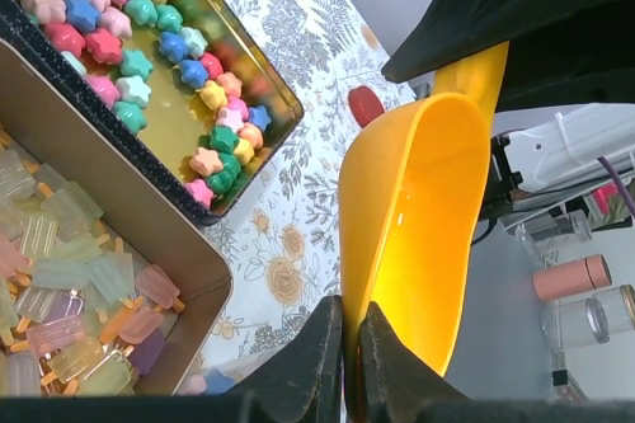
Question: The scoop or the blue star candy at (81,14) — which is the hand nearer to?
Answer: The scoop

